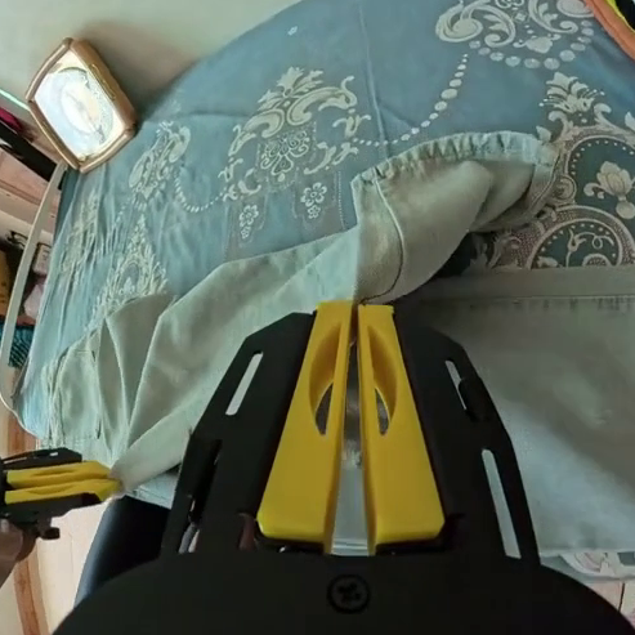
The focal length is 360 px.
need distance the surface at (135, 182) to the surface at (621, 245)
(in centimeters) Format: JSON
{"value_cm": 94.0}
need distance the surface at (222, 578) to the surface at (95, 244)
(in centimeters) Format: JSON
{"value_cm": 99.6}
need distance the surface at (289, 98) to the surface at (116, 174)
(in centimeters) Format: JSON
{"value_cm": 62.6}
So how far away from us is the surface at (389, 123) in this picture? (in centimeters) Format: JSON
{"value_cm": 41.4}
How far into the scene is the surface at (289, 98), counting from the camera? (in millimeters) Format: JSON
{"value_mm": 545}
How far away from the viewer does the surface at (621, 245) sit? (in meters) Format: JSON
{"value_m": 0.238}
